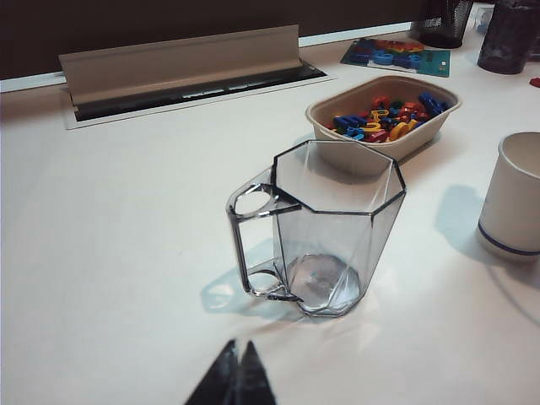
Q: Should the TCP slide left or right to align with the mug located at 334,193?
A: right
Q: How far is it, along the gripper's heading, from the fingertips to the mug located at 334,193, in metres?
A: 0.18
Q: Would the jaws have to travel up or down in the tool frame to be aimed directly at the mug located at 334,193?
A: down
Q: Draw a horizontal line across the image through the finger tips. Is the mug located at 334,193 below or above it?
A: above
